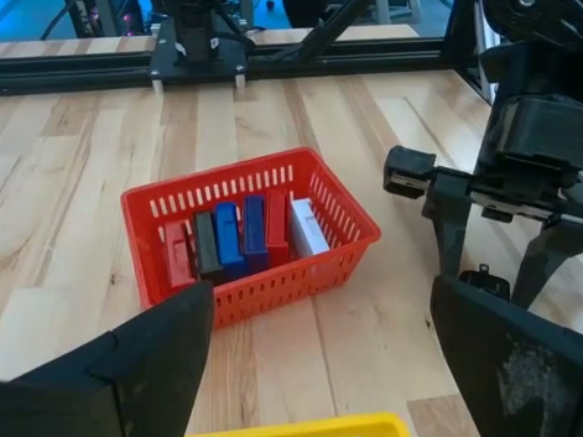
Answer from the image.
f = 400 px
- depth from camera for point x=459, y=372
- 0.092 m.
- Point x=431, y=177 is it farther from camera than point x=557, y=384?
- Yep.
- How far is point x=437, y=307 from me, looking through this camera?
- 0.103 m.
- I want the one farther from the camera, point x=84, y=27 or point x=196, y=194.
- Point x=84, y=27.
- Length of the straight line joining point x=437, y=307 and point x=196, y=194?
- 0.237 m.
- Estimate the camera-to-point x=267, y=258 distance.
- 0.280 m.
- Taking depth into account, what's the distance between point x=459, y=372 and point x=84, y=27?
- 2.525 m.
